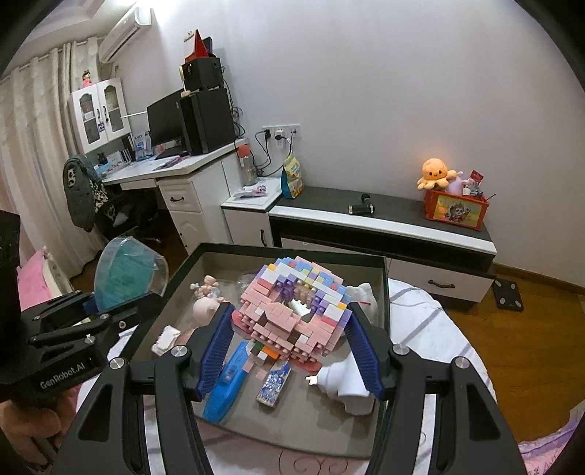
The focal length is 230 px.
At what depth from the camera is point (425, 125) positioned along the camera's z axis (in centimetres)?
85.8

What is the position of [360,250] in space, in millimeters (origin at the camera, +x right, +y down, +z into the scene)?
(346, -1, 1040)

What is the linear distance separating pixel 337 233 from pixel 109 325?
103.4 cm

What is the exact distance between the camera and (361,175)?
1.19m

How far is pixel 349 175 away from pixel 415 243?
556 mm

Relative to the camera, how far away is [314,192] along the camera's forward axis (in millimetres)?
1283

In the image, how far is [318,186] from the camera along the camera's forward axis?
1.35 m

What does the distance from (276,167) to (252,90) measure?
0.53m

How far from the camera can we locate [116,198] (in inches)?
54.14

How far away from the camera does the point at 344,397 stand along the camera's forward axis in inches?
6.06

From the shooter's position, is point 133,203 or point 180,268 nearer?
point 180,268

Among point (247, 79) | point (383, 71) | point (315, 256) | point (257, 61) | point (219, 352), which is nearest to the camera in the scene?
point (219, 352)

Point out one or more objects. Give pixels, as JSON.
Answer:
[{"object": "pink block model", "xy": [293, 311]}]

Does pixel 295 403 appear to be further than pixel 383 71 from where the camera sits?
No

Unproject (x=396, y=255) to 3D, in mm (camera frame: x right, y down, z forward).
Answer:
(501, 22, 961)

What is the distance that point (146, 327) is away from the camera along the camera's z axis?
9.19 inches

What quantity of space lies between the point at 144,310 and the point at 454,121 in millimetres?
1327

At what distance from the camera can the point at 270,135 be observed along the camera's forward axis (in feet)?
4.08
